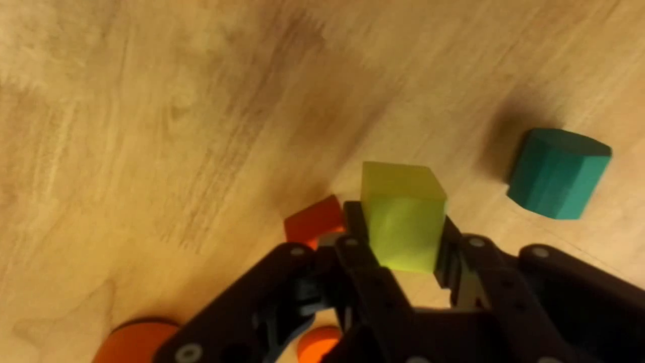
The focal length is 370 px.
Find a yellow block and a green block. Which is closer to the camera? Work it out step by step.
Yellow block: pixel (403, 222), depth ≈ 13.9 cm
Green block: pixel (559, 173), depth ≈ 18.6 cm
Comparison: 13.9 < 18.6
Answer: yellow block
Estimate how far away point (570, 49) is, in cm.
18.8
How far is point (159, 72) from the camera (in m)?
0.156
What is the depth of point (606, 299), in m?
0.098
